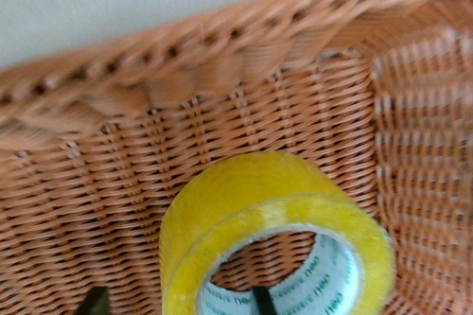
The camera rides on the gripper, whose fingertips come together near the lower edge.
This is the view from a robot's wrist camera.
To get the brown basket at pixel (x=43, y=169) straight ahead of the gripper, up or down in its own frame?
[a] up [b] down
a
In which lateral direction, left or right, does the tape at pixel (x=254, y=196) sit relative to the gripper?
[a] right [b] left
a
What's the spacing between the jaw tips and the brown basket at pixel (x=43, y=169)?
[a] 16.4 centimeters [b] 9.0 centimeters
b
